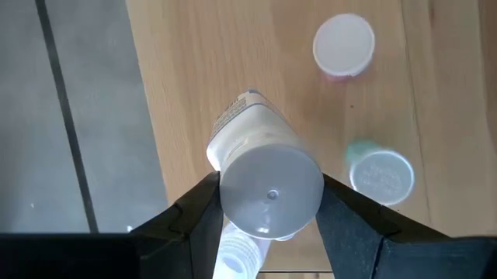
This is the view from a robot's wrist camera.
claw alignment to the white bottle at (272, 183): left 2 mm, up 11 mm
